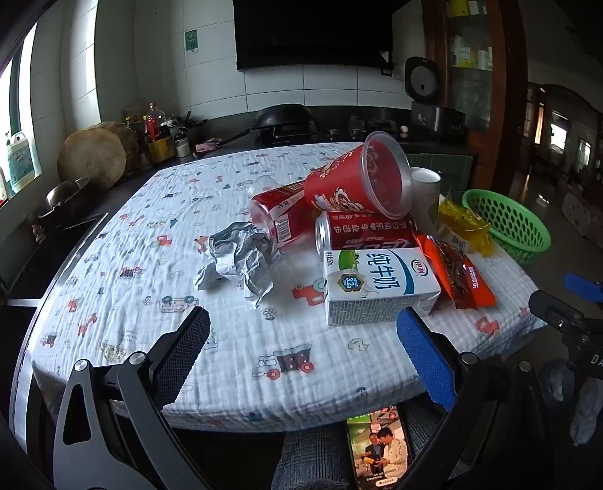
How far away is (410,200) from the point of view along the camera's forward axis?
23.8cm

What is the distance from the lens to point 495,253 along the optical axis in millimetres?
272

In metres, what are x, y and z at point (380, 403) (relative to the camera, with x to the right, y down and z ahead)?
(0.070, 0.147, 0.169)

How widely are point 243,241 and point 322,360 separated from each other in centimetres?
14.0

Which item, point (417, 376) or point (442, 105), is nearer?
point (417, 376)

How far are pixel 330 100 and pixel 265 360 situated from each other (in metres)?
1.378

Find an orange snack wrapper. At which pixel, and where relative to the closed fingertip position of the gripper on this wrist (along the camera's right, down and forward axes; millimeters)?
[456,271], offset (160, -5, 74)

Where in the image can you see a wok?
(283, 117)

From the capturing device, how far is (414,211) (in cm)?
28.8

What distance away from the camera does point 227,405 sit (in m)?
0.150

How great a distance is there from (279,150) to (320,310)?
25.21 inches

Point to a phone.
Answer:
[378,448]

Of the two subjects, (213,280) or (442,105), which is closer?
(213,280)

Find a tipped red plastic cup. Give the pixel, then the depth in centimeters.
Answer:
(361, 181), 19.9 centimeters

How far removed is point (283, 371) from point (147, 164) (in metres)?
1.037

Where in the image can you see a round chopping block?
[92,158]

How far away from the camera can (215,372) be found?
0.570ft

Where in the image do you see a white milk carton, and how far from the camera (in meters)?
(377, 283), 0.197 meters

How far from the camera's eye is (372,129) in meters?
1.032

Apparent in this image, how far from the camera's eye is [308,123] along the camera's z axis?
3.193 ft

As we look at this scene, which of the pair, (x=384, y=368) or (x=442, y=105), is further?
(x=442, y=105)

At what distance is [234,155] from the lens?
739 millimetres

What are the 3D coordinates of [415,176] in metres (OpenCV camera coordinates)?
(0.155, -0.093, 0.286)
